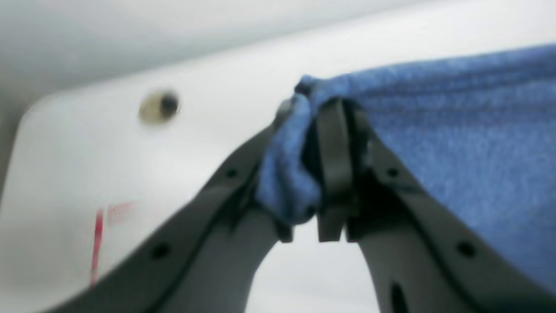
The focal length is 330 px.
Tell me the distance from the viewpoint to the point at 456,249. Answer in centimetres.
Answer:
Approximately 6.0 centimetres.
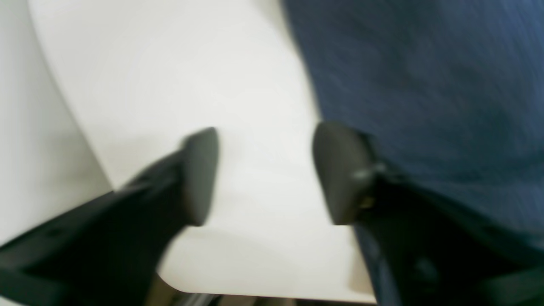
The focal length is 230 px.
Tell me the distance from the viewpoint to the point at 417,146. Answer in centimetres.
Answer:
Approximately 17.1 centimetres.
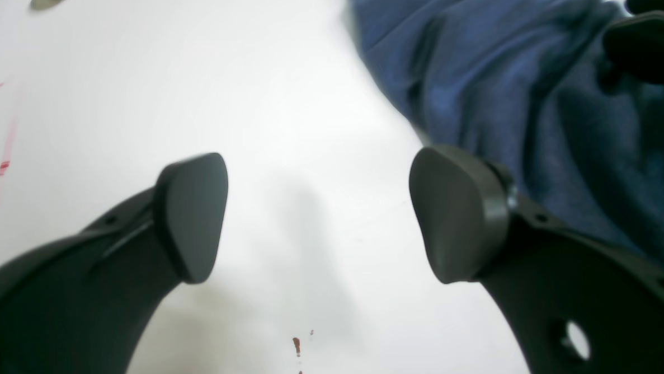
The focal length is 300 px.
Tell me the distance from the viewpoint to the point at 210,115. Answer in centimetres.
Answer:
Approximately 27.7 centimetres.
